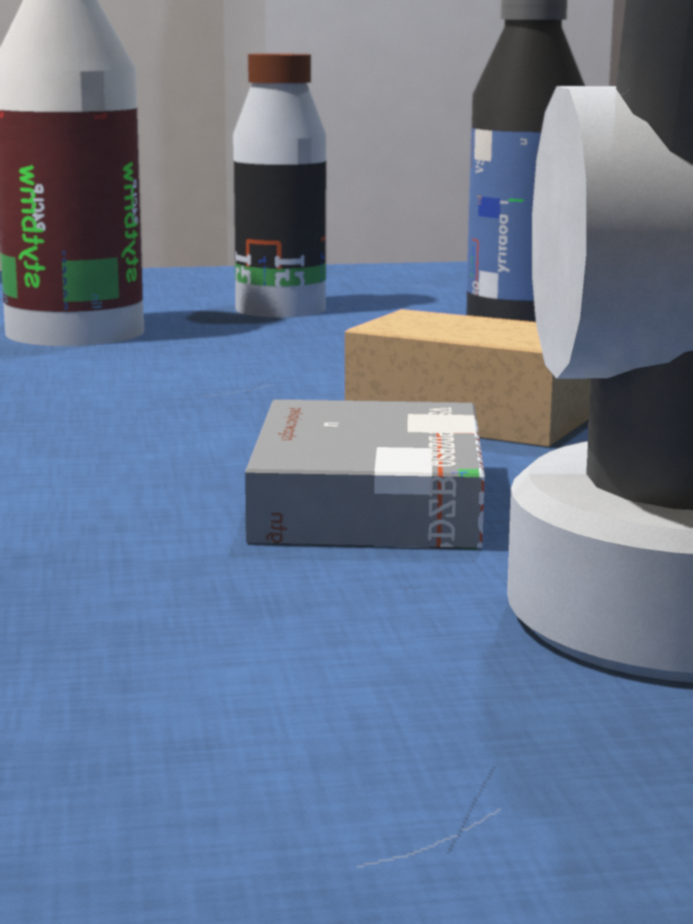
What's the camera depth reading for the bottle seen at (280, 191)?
72.6 centimeters

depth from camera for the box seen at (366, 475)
41.6 centimeters

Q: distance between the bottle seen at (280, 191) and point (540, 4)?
14.6 centimeters

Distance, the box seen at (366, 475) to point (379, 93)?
179.8 centimeters

